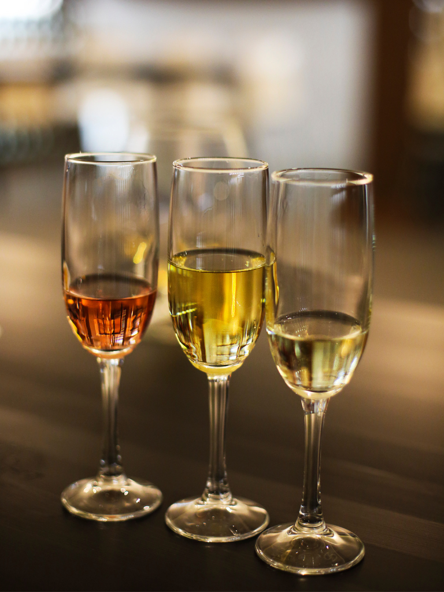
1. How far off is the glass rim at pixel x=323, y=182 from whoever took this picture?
It's roughly 53.8 centimetres from the lens.
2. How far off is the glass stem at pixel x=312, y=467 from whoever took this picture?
It's roughly 57.9 centimetres from the lens.
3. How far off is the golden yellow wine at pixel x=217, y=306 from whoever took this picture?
It's roughly 58.4 centimetres from the lens.
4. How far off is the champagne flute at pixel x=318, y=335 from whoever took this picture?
It's roughly 55.5 centimetres from the lens.
